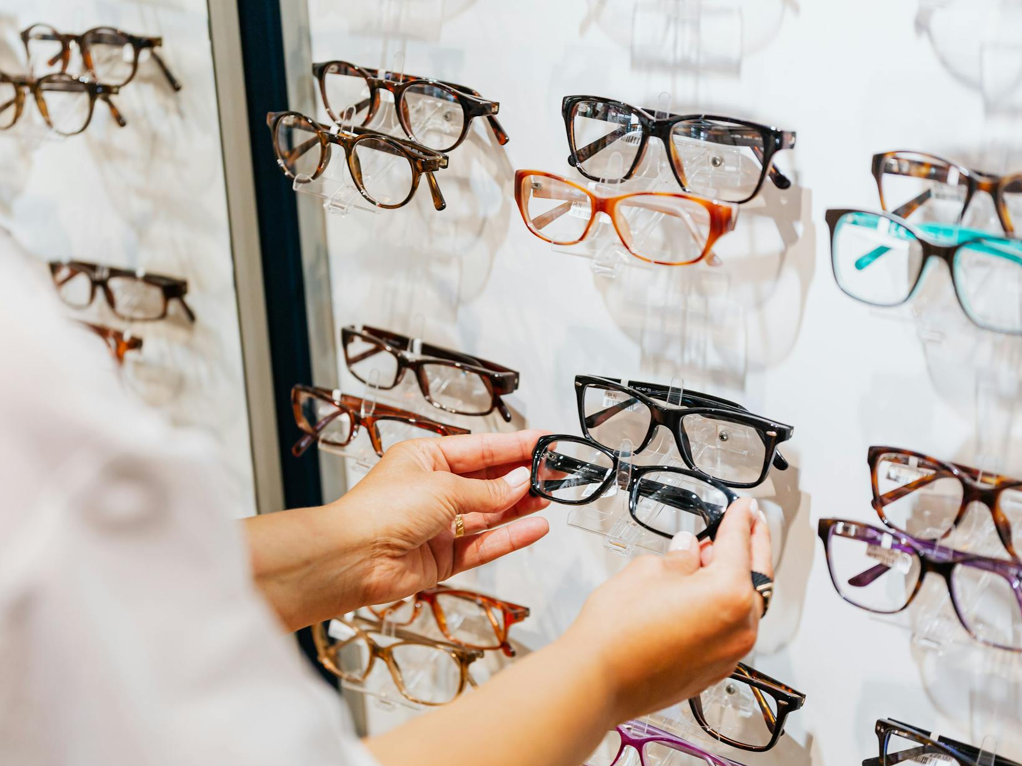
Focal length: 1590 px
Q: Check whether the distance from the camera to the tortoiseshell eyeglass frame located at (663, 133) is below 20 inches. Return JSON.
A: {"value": false}
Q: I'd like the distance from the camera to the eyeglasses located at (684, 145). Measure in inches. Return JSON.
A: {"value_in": 37.2}
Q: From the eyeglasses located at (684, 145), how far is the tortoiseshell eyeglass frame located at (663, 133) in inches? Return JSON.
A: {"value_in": 0.8}
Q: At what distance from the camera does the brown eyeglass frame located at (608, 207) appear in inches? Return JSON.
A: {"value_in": 38.3}
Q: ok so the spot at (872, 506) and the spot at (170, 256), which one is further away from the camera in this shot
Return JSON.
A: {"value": "spot at (170, 256)"}
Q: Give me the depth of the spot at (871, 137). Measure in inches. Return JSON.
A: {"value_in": 35.0}
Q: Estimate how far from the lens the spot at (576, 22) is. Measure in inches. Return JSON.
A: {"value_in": 38.4}
